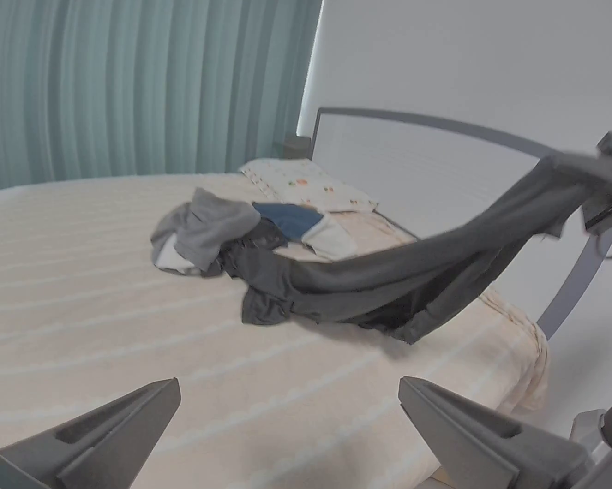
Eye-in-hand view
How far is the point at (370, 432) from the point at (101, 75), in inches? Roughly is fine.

roughly 75 in

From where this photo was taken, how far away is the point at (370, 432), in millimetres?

It's 245 mm away.

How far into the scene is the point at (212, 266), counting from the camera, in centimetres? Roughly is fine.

The point at (212, 266) sits about 46 cm away.

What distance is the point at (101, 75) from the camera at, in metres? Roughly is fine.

Close to 0.94 m.

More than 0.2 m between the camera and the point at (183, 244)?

yes

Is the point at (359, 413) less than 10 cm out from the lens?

no

